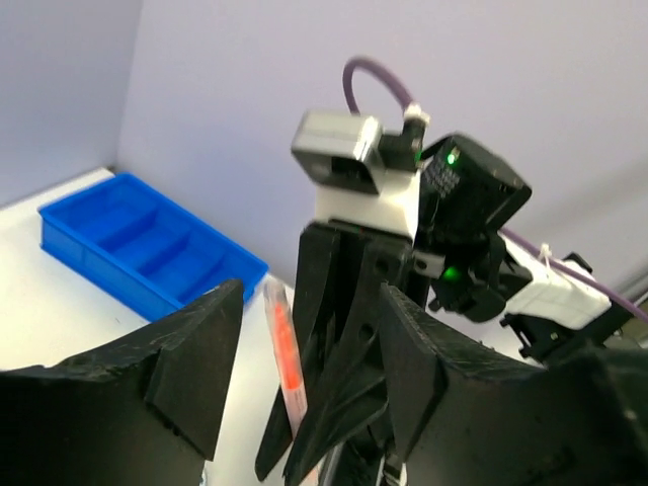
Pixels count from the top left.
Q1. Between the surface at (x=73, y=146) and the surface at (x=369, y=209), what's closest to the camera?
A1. The surface at (x=369, y=209).

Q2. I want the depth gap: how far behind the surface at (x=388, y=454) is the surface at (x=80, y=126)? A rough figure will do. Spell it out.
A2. One hundred nine millimetres.

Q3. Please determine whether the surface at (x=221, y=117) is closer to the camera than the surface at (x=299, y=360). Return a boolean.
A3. False

